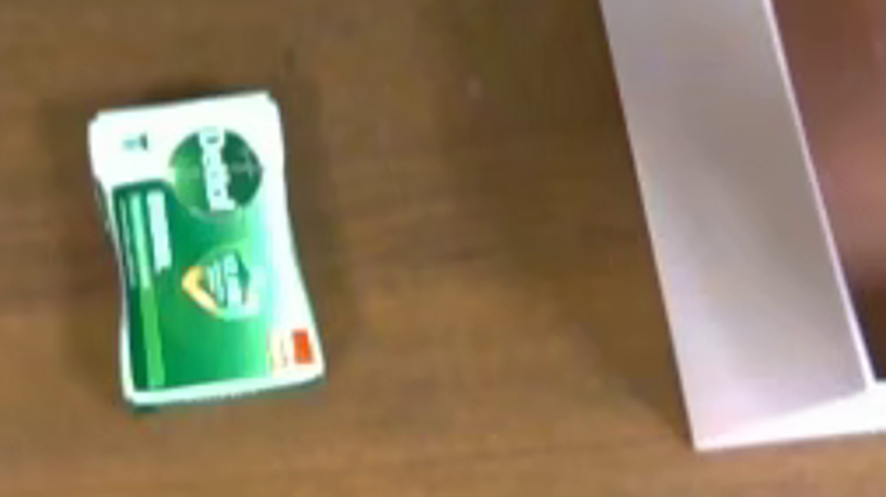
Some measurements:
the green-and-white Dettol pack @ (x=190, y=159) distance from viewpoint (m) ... 0.327
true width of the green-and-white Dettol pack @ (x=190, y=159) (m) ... 0.049
